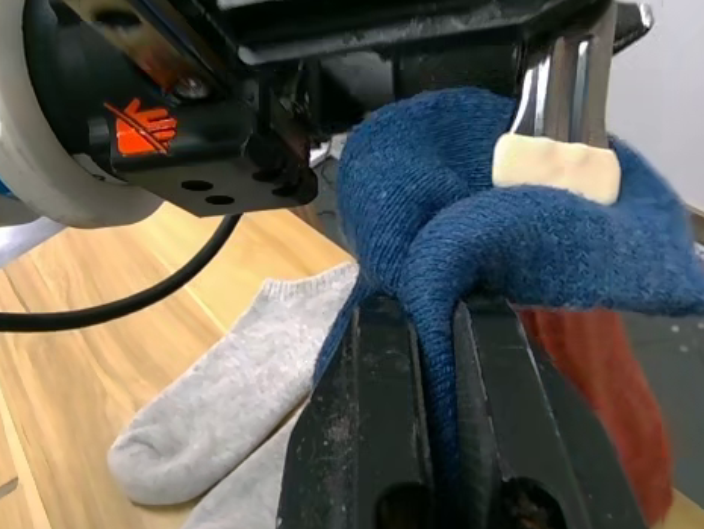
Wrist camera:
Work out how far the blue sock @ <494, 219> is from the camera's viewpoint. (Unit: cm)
8.7 cm from the camera.
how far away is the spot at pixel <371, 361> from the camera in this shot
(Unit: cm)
That's 7.1 cm.
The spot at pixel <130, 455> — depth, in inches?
It's about 13.3 in away.
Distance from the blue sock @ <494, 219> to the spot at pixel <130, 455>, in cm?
Estimated: 31.0 cm.
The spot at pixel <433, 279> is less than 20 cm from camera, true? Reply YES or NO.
YES.
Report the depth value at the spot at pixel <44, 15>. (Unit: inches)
The camera is 4.3 in from the spot at pixel <44, 15>.
